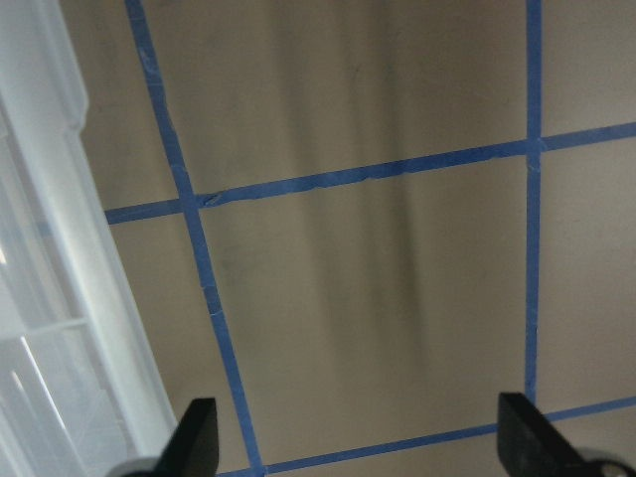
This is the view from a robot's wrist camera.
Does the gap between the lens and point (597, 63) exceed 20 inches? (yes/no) No.
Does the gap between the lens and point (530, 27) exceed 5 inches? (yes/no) Yes.
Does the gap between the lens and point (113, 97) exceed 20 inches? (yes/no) No.
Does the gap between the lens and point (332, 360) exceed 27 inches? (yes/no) No.
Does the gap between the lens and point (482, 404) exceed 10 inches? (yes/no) Yes.
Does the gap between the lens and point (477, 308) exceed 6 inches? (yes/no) Yes.
